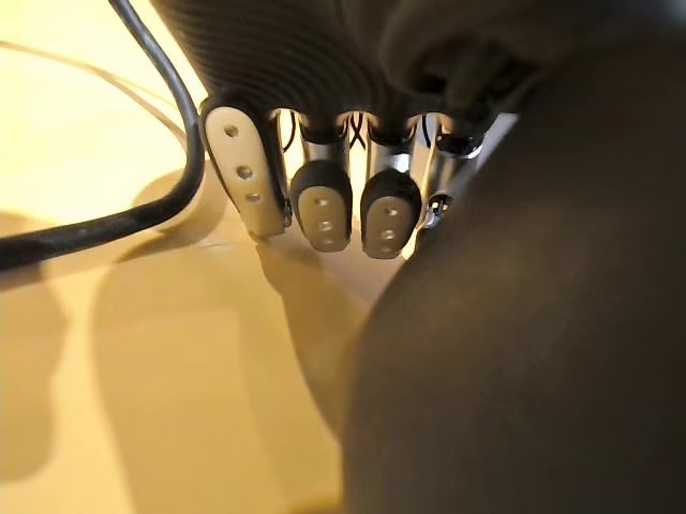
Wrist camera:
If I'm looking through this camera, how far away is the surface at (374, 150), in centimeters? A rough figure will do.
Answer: Approximately 9 cm.
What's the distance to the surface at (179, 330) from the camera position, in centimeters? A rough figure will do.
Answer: Maybe 12 cm.
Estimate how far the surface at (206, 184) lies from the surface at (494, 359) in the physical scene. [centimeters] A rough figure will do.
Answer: It comes to 14 cm.
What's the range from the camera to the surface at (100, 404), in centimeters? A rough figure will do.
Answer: Depth: 10 cm.
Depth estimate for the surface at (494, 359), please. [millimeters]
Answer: Depth: 49 mm.
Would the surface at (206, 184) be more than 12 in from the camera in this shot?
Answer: nope
